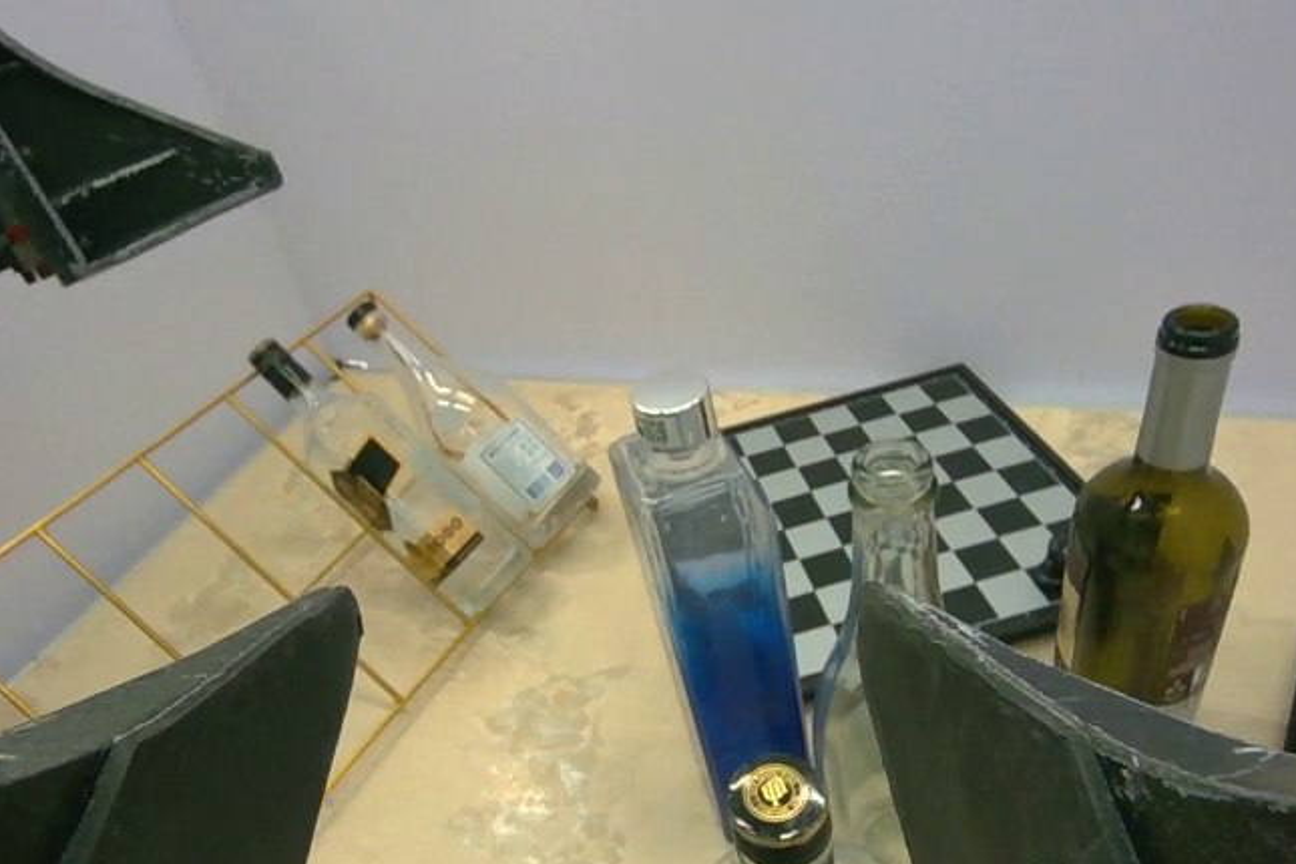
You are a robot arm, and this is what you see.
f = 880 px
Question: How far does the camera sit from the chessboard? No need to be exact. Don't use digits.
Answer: Sixty-nine centimetres.

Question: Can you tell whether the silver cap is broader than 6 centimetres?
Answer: No.

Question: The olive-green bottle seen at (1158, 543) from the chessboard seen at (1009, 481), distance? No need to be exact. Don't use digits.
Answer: Thirty-one centimetres.

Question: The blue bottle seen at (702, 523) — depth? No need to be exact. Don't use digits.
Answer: Thirty-eight centimetres.

